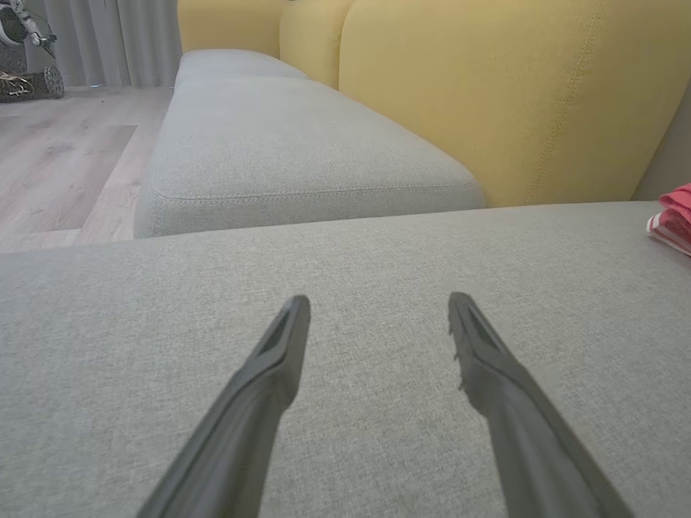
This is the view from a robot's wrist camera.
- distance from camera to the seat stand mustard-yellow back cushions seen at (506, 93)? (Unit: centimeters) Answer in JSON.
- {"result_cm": 61.1}
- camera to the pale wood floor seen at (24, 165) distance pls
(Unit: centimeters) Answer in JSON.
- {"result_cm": 143.3}
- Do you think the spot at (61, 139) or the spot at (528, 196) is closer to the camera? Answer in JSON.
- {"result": "spot at (528, 196)"}
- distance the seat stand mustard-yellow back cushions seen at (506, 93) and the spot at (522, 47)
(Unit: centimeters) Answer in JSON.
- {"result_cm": 7.2}
